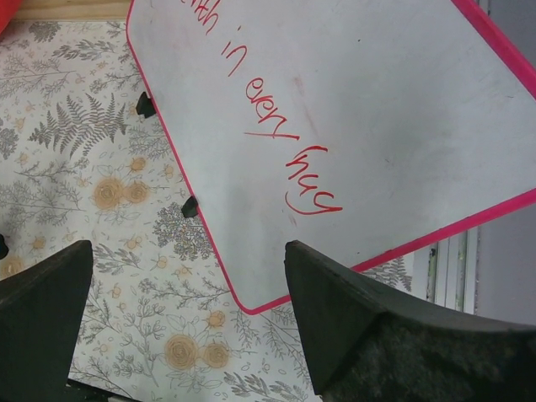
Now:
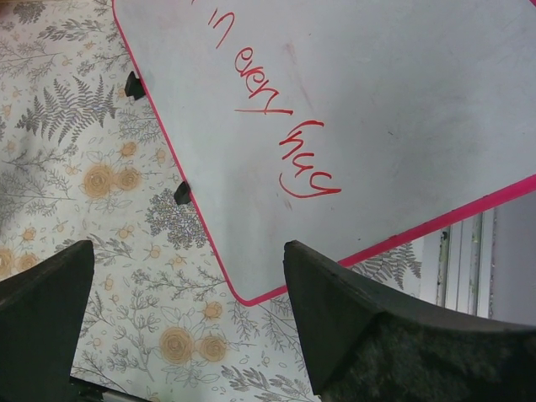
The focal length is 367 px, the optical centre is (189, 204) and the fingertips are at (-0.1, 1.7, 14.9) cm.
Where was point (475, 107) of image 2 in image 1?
[458, 143]
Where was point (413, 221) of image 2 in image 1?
[406, 237]
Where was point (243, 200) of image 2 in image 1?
[249, 215]
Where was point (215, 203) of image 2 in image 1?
[221, 217]
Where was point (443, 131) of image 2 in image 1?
[432, 161]
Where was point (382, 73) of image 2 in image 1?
[380, 109]
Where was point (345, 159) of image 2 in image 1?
[347, 182]
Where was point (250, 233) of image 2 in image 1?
[255, 246]
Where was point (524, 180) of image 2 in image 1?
[501, 204]
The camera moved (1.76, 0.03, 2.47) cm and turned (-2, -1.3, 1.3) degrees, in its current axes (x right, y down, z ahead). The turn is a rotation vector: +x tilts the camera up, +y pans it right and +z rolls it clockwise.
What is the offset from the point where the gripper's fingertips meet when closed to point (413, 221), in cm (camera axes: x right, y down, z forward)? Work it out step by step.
Same point in image 1: (406, 237)
Lens distortion: small
Without the rotation = (406, 237) rotated by (2, 1.3, -1.3) degrees = (417, 219)
Shift in x = 417 - 413 = 4 px, too small to triangulate
Estimated depth ≈ 18.9 cm
Right of the camera ≈ 11.7 cm
Down from the camera ≈ 0.8 cm
From the fingertips = (right, down, depth) - fingertips = (11.7, 0.8, 18.9) - (-0.1, 1.7, 14.9) = (11.8, -0.9, 4.0) cm
Would the fingertips close on that exact spot? no
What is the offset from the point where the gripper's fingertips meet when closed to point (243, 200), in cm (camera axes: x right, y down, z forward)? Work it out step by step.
Same point in image 1: (249, 215)
Lens distortion: small
Without the rotation = (249, 215) rotated by (2, 1.3, -1.3) degrees = (258, 201)
Shift in x = 258 - 243 = 15 px
Pixels from centre = 258 - 189 = 69 px
Depth = (focal length · move right - pixels from centre · move ahead) / shift = (367 · 1.76 - 69 · 2.47) / 15 = (645.92 - 170.43) / 15 = 475.49 / 15 = 31.7 cm
Right of the camera = (x - centre x) · depth / focal length = (243 - 189) · 31.7 / 367 = 4.7 cm
Down from the camera = (y - centre y) · depth / focal length = (200 - 204) · 31.7 / 367 = -0.3 cm
From the fingertips = (right, down, depth) - fingertips = (4.7, -0.3, 31.7) - (-0.1, 1.7, 14.9) = (4.8, -2.0, 16.8) cm
Would the fingertips close on that exact spot? no
